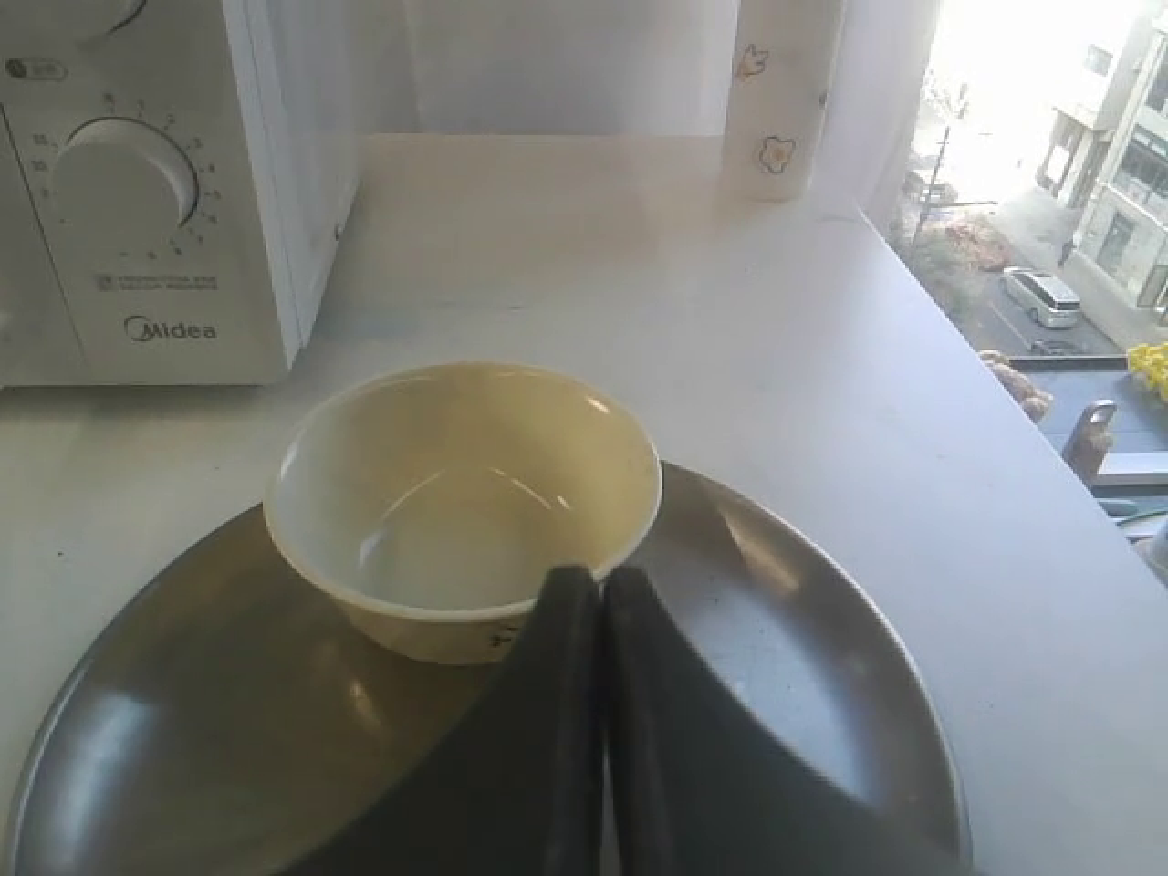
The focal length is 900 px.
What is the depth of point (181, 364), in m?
0.402
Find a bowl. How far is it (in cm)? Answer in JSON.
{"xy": [468, 502], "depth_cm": 35.5}
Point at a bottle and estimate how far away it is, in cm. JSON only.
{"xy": [787, 92], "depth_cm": 59.1}
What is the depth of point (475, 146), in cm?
71.4
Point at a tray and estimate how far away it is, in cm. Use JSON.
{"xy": [805, 641], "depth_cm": 31.0}
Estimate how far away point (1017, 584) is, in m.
0.350
